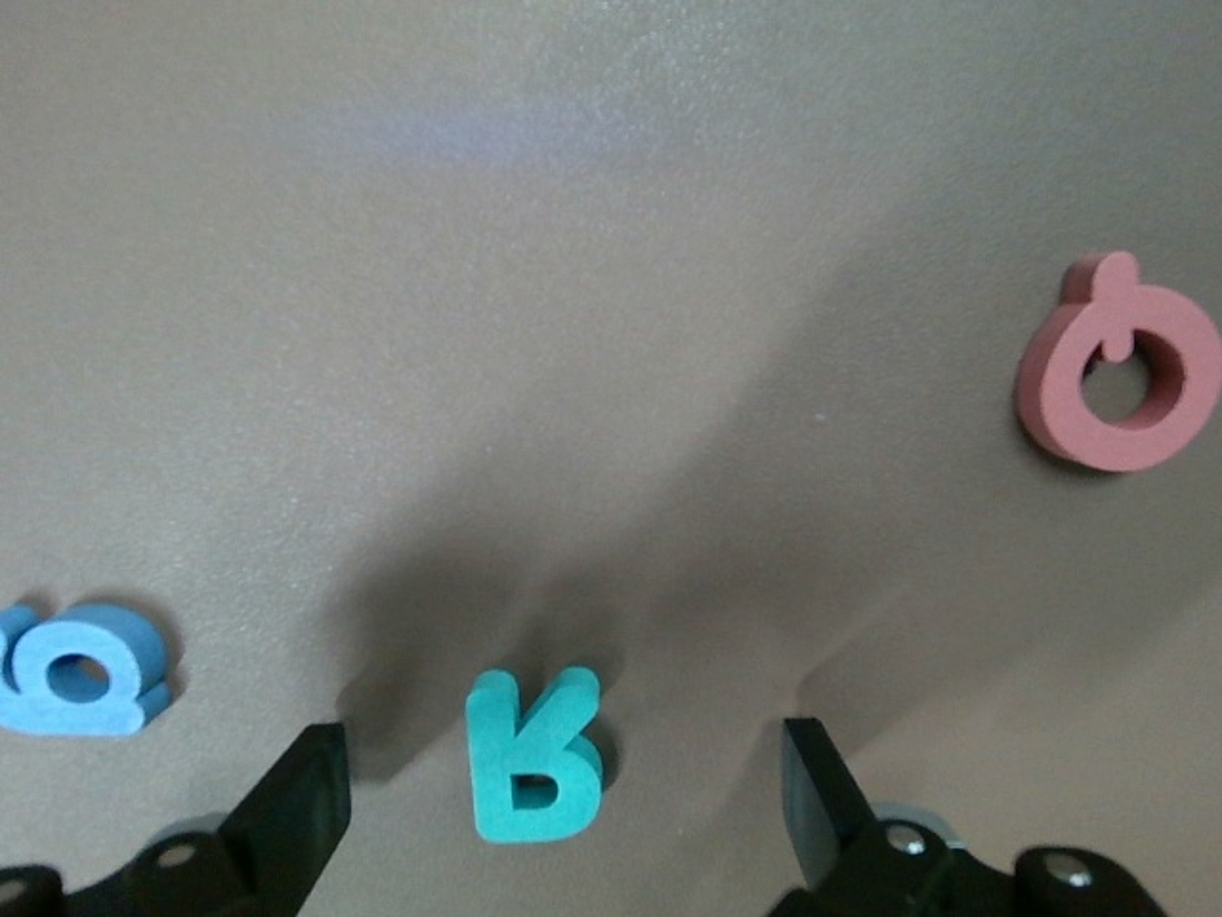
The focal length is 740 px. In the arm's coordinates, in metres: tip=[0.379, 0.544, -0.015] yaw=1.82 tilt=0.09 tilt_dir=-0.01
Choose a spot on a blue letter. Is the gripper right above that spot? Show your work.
Blue letter: pixel (537, 772)
Going straight down, the gripper lands at: (566, 730)
Error right in the picture ≈ -0.003 m
Error up in the picture ≈ 0.003 m
Picture right, in the arm's axes = (cos(yaw), sin(yaw)) = (cos(1.82), sin(1.82)) = (-0.247, 0.969)
Picture up, in the arm's axes = (-sin(yaw), cos(yaw)) = (-0.969, -0.247)
Move = error right * picture right + error up * picture up = -0.003 * (-0.247, 0.969) + 0.003 * (-0.969, -0.247) = (-0.002, -0.004) m
New position = tip + move = (0.379, 0.544) + (-0.002, -0.004) = (0.377, 0.540) m
Distance to move = sqrt((-0.002)^2 + (-0.004)^2) = 0.004 m
Lined up (within 0.02 m)? 0.004 < 0.02, so yes
